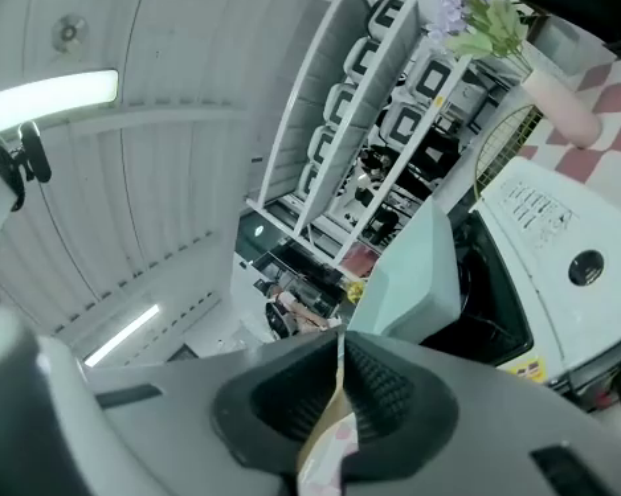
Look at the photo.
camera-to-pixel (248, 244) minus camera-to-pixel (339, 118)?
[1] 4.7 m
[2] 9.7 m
[1] 4.7 m
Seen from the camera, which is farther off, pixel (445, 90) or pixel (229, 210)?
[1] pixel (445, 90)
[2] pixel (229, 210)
[2] pixel (229, 210)
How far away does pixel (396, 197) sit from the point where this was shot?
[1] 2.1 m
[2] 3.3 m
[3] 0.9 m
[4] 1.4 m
[2] 3.3 m
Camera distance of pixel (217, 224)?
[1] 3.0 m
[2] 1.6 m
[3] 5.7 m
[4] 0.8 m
[1] 3.0 m
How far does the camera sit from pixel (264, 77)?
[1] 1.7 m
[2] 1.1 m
[1] 1.7 m
